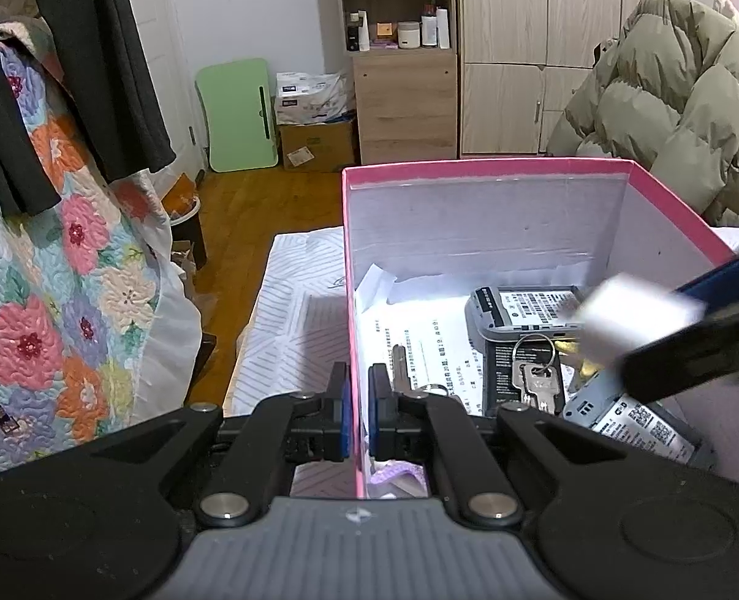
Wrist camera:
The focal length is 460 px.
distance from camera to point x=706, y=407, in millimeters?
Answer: 208 mm
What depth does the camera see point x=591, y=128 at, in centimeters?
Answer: 111.5 cm
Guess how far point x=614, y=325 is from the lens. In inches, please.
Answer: 5.6 in
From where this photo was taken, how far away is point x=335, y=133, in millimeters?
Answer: 1989 mm
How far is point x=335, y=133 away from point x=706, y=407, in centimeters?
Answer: 199.3 cm
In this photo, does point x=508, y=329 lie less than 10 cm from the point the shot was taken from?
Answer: no
